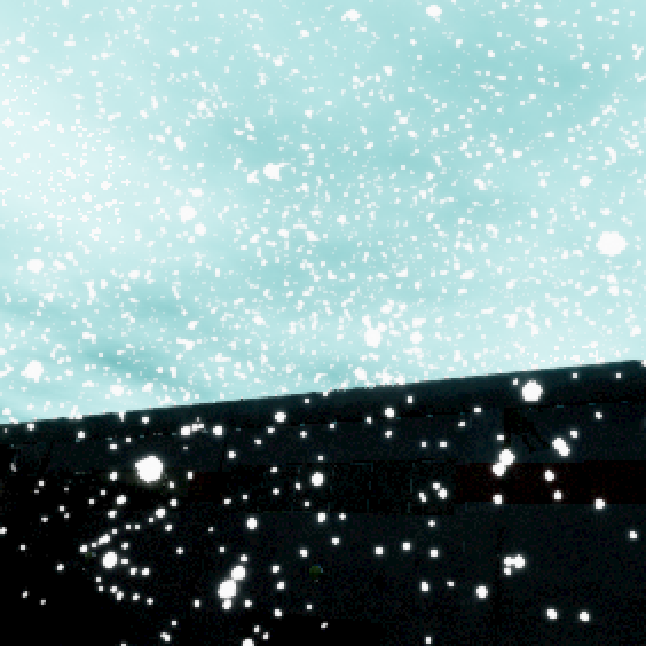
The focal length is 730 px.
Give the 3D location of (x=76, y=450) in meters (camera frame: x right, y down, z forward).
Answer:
(-10.09, 5.02, 33.78)

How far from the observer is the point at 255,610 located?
24312mm

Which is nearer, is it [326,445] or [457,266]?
[457,266]

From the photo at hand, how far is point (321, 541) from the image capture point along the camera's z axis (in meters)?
23.6

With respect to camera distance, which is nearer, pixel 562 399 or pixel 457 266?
pixel 457 266

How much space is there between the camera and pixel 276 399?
26.8 meters

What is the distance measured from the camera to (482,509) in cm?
2023

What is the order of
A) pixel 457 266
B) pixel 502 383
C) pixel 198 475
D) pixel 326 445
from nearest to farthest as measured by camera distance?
pixel 457 266 < pixel 502 383 < pixel 326 445 < pixel 198 475

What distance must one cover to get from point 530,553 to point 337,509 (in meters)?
6.55

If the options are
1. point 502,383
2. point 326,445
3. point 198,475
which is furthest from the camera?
point 198,475

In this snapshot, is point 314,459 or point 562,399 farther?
point 314,459

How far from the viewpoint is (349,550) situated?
22.8 metres

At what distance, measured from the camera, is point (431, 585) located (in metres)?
20.7

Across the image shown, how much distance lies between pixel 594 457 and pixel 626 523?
67.3 inches

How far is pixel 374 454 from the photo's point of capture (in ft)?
76.9

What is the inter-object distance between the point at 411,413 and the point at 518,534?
4.81m

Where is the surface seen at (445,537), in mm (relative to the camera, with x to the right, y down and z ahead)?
(3448, 5632, 20922)

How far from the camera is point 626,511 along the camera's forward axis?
1793 centimetres

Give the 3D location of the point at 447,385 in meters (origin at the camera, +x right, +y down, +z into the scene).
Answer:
(3.83, 1.79, 22.27)

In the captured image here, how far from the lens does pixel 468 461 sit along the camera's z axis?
69.0 feet

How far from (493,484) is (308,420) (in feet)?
24.0

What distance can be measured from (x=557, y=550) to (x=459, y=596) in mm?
2948

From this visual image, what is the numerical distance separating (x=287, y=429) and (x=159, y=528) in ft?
20.3
